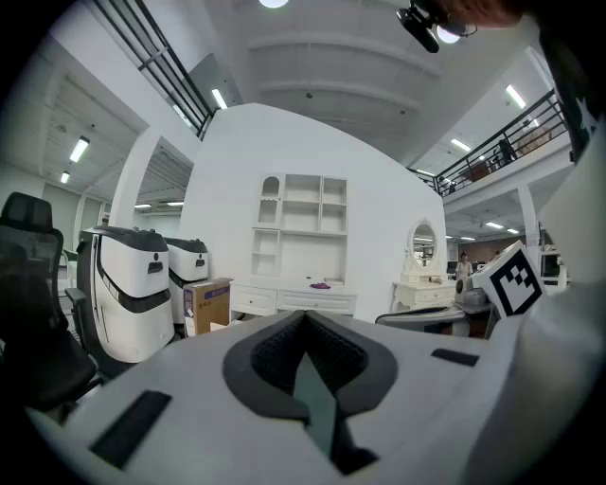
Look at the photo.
Find the distance between the surface at [192, 327] and the camera. In metres, please. Number only.
Answer: 0.89
camera to the surface at [377, 304] distance pls
In metres, please. Number only.
Answer: 1.55
Measure the surface at [397, 139] to the surface at [239, 318], straight line. In metres, please. Number only.
Answer: 4.78
Give me the depth of the surface at [320, 227]. In metres, please. Number only.
Answer: 1.41
Relative to the camera, is the surface at [190, 243] farther off than the surface at [397, 139]?
Answer: No
Determine whether the surface at [222, 192] is positioned at a distance of less than 1 metre from the camera.
Answer: No
What's the distance to the surface at [239, 318] from the camera position? In metres, please. Number only.
Answer: 1.15
